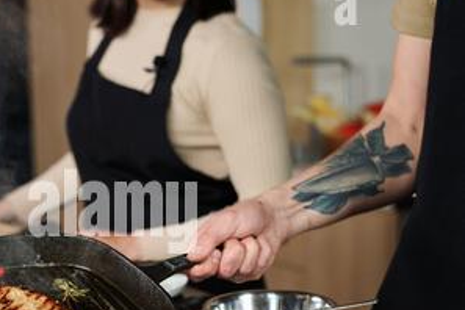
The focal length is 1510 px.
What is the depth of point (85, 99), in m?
2.657
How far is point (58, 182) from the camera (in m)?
2.795
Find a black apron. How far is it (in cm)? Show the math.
Pixel: (140, 140)
Endpoints: (99, 46), (215, 293)
Size in pixels = √((215 − 99)² + (293 − 46)²) = 273 px
Real size ≈ 45.6 cm
Depth = focal length × real size ÷ size in pixels = 1510 × 45.6 ÷ 273 = 252.2 cm
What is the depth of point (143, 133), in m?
2.480
